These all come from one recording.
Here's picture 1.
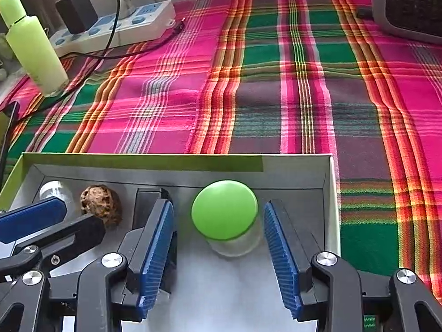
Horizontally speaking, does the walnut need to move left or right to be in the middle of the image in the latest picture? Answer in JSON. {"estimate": "right"}
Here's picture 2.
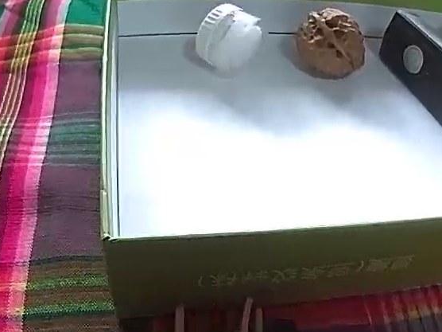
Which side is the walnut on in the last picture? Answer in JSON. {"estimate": "right"}
